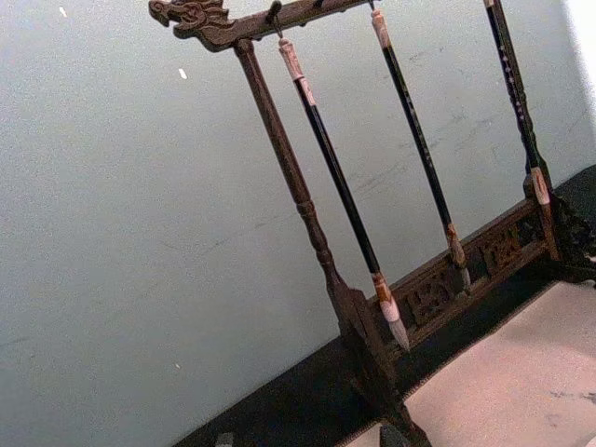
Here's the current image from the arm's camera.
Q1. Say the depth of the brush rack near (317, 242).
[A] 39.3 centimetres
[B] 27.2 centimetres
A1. B

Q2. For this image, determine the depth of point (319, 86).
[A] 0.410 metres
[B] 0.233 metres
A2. A

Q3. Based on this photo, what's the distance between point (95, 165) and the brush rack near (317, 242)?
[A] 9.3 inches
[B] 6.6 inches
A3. A

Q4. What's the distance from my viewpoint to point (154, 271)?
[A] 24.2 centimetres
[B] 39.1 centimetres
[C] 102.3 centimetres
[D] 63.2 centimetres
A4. B

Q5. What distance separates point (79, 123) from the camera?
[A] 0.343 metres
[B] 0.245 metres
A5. A

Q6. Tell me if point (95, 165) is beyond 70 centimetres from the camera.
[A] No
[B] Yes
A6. A

